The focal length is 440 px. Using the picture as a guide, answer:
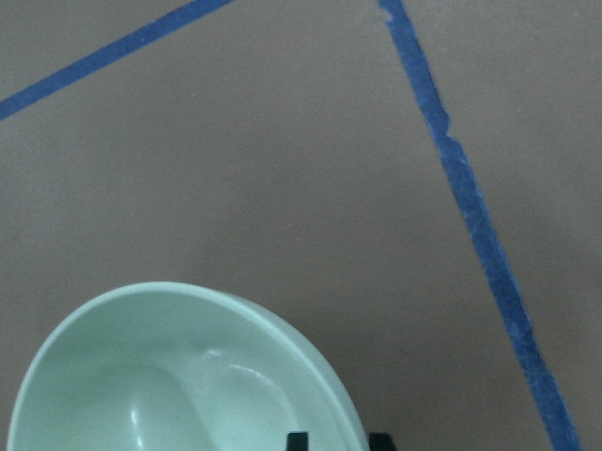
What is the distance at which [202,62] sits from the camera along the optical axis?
20.7cm

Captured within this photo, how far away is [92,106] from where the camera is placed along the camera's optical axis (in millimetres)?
221

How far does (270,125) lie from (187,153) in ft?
0.14

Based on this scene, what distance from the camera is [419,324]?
0.583 feet

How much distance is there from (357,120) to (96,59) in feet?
0.45

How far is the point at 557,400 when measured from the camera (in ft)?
0.54

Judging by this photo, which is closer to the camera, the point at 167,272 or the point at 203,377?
the point at 203,377

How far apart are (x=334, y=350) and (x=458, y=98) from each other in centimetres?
11.7

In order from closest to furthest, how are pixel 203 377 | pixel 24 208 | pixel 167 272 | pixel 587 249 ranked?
pixel 587 249 → pixel 203 377 → pixel 167 272 → pixel 24 208

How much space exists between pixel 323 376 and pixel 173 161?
0.12 m

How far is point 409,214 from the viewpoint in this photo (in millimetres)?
181

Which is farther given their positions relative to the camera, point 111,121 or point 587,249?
point 111,121

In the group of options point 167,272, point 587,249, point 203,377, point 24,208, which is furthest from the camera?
point 24,208

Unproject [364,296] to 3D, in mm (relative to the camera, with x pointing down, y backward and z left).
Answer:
(30, -183, -27)

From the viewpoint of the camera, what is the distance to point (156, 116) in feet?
0.69

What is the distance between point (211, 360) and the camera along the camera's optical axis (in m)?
0.18

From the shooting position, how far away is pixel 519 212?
171 mm

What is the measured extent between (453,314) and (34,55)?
0.808 ft

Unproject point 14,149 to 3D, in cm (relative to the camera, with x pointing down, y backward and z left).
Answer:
(-4.1, -23.1, 15.2)

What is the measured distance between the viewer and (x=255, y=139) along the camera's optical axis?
0.20m

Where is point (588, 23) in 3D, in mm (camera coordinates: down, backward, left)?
(-79, -168, -112)

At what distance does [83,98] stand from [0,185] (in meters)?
0.07

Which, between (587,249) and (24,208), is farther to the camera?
(24,208)
